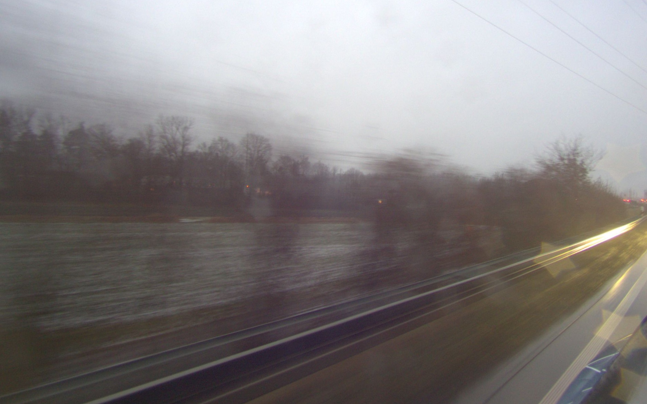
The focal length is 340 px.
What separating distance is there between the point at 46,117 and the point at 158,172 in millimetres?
1244

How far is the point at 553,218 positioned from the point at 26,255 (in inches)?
726

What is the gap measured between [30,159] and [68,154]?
42 cm

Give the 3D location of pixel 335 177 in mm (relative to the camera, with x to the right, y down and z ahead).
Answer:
(260, -503, 7323)

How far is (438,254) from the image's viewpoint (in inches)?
340

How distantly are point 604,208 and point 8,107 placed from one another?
31.7 m

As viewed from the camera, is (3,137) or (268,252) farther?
(268,252)

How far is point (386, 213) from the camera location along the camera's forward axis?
27.0ft

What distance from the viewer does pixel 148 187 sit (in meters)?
4.17

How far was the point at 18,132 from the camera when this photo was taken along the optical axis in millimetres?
3779

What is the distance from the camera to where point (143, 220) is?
422 centimetres

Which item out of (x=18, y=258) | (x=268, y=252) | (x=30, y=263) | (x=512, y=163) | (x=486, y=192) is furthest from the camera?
(x=268, y=252)

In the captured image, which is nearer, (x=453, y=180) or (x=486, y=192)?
(x=453, y=180)

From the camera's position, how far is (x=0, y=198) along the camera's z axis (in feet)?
11.4

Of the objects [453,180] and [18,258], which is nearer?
[18,258]

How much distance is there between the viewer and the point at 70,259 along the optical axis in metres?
3.73

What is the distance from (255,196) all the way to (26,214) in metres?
2.72

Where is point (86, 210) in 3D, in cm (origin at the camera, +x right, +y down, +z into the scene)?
(-295, 10, 425)

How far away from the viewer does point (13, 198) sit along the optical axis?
3.62 meters

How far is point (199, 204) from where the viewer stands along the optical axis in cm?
506

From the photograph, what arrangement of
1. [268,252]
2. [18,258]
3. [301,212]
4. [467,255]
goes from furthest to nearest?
[268,252] > [467,255] > [301,212] > [18,258]

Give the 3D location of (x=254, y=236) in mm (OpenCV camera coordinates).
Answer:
(-1140, 555, 5663)

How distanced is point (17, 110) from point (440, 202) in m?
8.82
